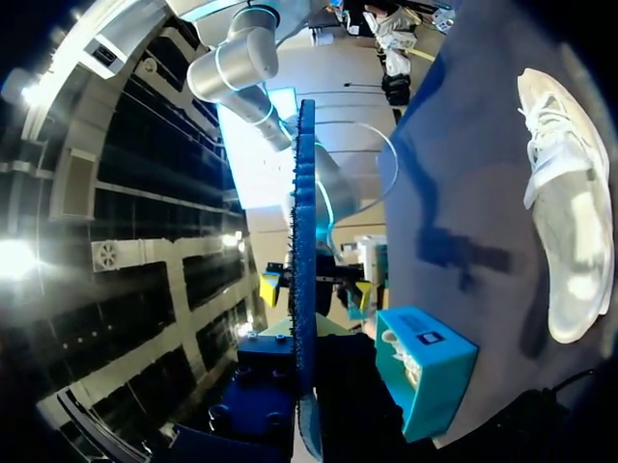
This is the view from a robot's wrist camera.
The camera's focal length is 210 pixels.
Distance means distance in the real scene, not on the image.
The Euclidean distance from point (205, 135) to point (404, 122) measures 5.80m.
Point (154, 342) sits 2.96m from the camera.
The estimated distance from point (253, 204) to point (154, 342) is 3.86m.
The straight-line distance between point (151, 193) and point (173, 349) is 3.50m.
